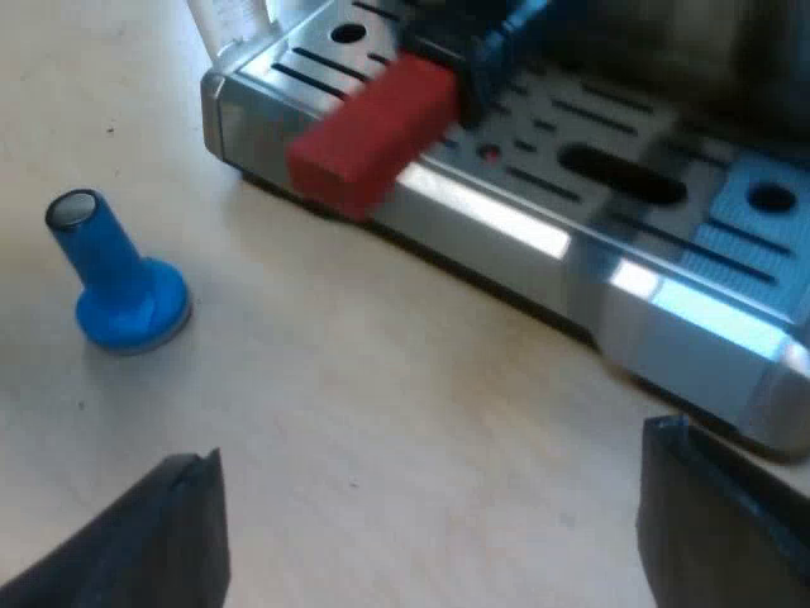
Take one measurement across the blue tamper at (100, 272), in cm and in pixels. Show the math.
Physical span ≈ 7.4 cm
Edge pixels: (45, 217), (168, 340)
Span in pixels = √((168 − 45)² + (340 − 217)²) = 174 px
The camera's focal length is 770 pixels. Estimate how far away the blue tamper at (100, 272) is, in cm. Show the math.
Distance = focal length × physical span ÷ span in pixels = 770 × 7.4 ÷ 174 = 32.7 cm
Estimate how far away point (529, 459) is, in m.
0.306
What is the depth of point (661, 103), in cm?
33.6
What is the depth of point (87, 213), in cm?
31.1
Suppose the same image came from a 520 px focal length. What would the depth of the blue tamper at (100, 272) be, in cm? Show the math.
Distance = focal length × physical span ÷ span in pixels = 520 × 7.4 ÷ 174 = 22.1 cm
